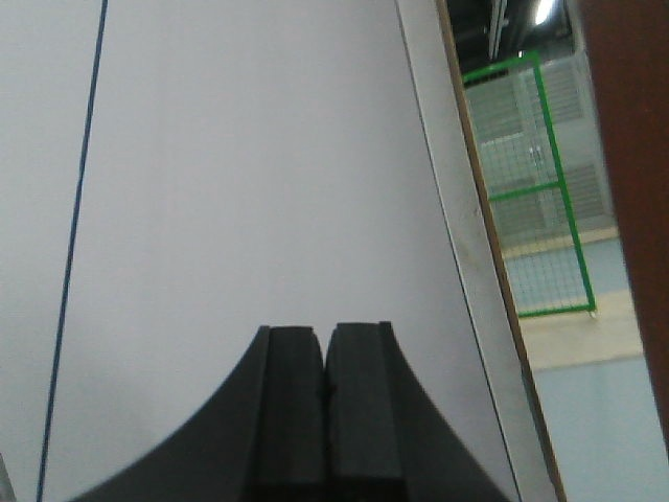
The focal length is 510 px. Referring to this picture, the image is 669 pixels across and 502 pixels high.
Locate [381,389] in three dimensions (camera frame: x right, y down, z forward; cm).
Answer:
(1.0, 2.7, 8.6)

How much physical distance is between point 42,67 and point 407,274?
0.502 meters

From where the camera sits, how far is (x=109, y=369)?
628mm

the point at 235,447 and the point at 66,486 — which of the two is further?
the point at 66,486

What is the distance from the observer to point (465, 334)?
49.6cm

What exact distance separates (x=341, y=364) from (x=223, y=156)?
50.7 centimetres

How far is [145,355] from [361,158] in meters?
0.340

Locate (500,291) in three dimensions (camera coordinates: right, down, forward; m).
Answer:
(0.164, 0.058, 0.478)

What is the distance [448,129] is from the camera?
50.3 centimetres

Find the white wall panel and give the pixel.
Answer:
(252, 157)

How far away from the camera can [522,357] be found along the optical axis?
19.11 inches

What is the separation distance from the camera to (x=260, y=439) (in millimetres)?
74

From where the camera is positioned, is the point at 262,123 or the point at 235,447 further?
the point at 262,123

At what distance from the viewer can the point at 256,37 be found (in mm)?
592

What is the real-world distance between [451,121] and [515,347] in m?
0.221

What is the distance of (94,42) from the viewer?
633mm

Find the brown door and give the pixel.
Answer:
(635,157)

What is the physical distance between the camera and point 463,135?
19.35 inches
